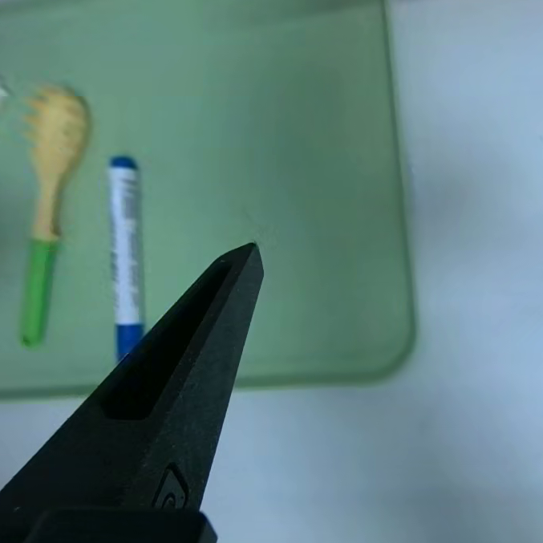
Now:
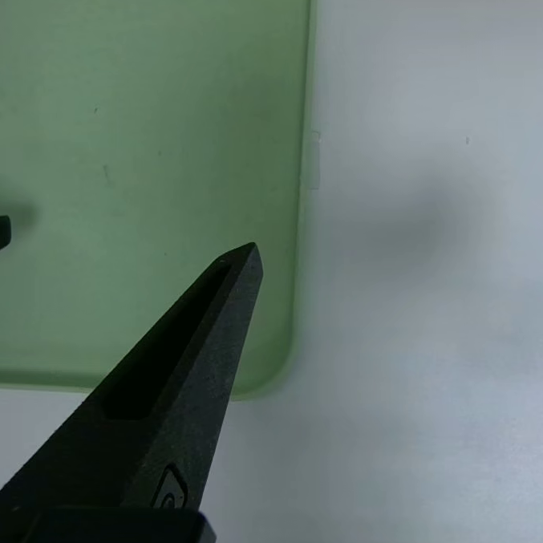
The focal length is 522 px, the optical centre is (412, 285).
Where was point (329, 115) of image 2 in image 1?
[416, 130]
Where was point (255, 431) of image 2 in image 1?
[395, 404]
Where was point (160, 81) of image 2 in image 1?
[273, 127]
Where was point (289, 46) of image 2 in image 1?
[373, 76]
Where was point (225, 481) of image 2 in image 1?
[378, 447]
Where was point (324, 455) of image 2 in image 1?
[455, 419]
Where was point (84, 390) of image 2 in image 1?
[258, 386]
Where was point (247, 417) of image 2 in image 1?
[387, 394]
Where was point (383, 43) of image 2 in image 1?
[454, 56]
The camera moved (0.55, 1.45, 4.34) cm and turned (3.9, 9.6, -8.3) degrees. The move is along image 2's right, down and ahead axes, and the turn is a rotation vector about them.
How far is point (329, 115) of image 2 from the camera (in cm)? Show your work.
Match in image 1: (416, 130)
Lens distortion: small
With the camera's turn undone = (416, 130) rotated by (-3.9, -9.6, 8.3) degrees = (349, 163)
Disparity in y = 163 - 115 = 48 px
Pixels from centre = 163 - 285 = -122 px
Depth = (focal length * move down - pixels from centre * move ahead) / disparity = (522 * 1.45 - (-122) * 4.34) / 48 = (756.9 - (-529.48)) / 48 = 1286.38 / 48 = 26.8 cm
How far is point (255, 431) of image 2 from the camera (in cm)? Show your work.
Match in image 1: (395, 404)
Lens distortion: small
With the camera's turn undone = (395, 404) rotated by (-3.9, -9.6, 8.3) degrees = (285, 435)
Disparity in x = 285 - 255 = 30 px
Pixels from centre = 285 - 412 = -127 px
Depth = (focal length * move right - pixels from centre * move ahead) / disparity = (522 * 0.55 - (-127) * 4.34) / 30 = (287.1 - (-551.18)) / 30 = 838.28 / 30 = 27.9 cm
